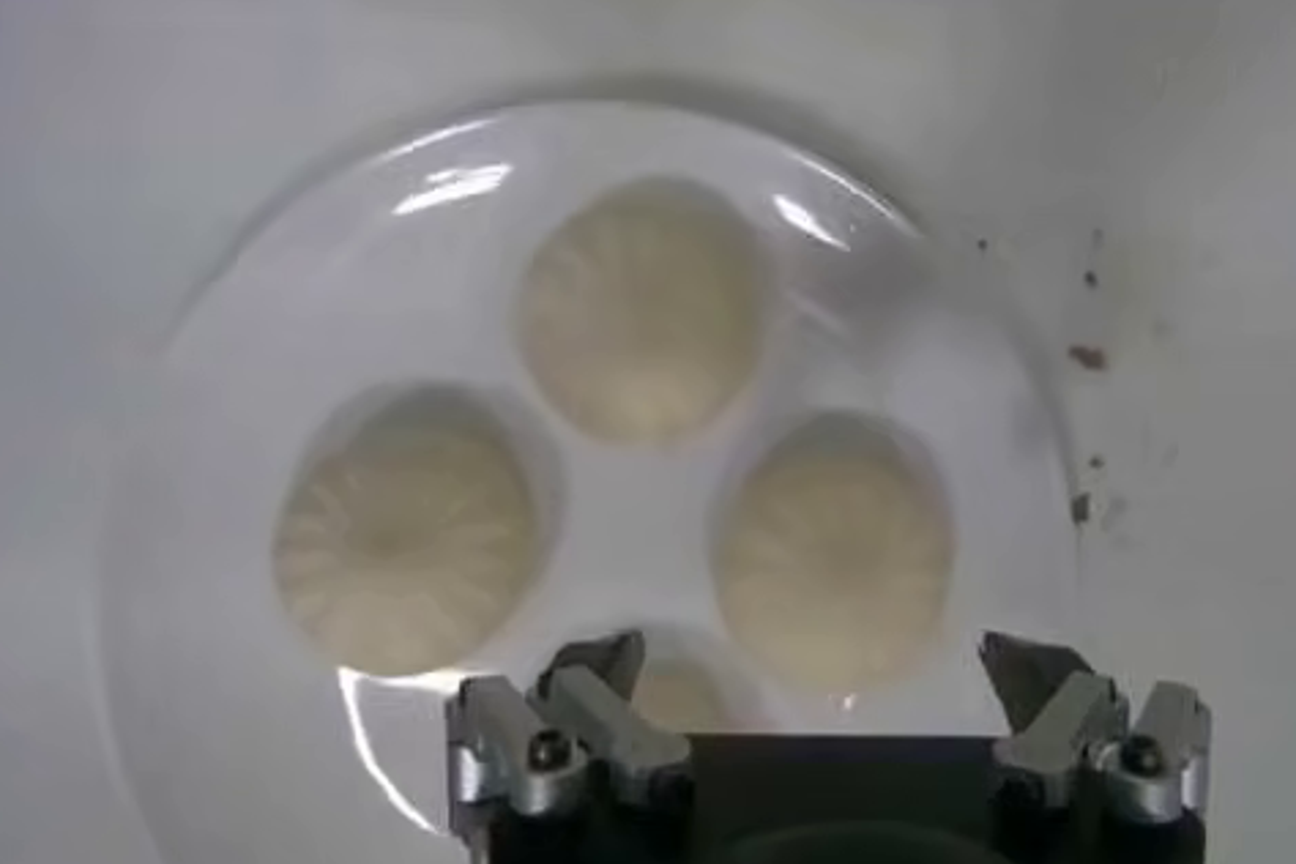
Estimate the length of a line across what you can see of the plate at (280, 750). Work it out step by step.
Actual span ≈ 32.3 cm
Edges: (101, 662), (1004, 322)
Apparent span = sqrt((1004 - 101)^2 + (662 - 322)^2) = 965 px
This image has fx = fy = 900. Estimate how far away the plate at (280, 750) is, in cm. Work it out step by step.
Distance from the camera = focal length * actual span / apparent span = 900 * 32.3 / 965 = 30.1 cm
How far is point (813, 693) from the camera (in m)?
0.309
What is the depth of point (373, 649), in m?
0.297
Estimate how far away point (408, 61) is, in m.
0.302
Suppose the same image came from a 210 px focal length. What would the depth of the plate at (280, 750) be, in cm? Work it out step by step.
Distance from the camera = focal length * actual span / apparent span = 210 * 32.3 / 965 = 7.0 cm
